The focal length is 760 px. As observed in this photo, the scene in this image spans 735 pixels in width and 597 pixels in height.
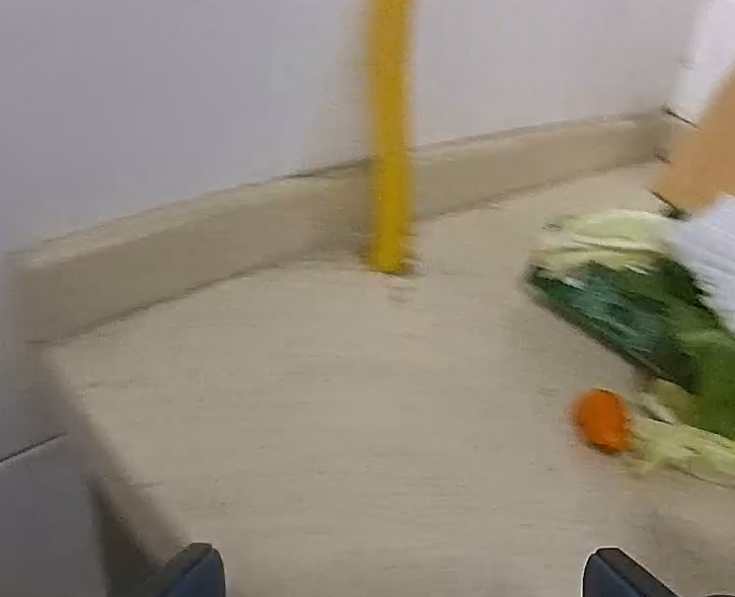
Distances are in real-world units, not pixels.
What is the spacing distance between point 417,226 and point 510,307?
0.08m

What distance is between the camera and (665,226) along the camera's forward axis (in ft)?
1.14

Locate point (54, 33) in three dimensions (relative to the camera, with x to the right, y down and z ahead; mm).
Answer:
(-116, -100, 252)

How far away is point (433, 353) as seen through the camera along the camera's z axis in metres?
0.35

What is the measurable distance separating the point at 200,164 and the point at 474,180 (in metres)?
0.19

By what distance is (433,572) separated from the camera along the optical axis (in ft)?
0.80

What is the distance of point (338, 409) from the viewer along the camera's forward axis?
303mm

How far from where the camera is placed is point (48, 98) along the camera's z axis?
266 mm

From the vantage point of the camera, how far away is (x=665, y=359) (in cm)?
33.6

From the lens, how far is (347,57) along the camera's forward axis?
0.36 m

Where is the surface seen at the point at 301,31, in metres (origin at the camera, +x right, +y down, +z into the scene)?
(-0.031, -0.122, 0.332)

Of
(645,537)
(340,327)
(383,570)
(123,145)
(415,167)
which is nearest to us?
(383,570)

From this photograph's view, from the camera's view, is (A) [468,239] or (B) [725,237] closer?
(B) [725,237]

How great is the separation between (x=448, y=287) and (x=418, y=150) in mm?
90

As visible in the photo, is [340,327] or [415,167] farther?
[415,167]

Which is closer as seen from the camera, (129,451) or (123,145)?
(129,451)

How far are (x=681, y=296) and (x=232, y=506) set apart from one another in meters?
0.22

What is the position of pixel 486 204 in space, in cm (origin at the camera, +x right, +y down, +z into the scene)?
(7.6, -6.1, 48.3)

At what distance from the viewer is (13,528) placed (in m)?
0.36

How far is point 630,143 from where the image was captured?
58.3 cm

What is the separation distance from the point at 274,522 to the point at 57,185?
16.0 cm

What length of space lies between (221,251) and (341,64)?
4.24 inches

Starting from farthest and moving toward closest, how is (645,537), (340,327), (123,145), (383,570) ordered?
(340,327)
(123,145)
(645,537)
(383,570)
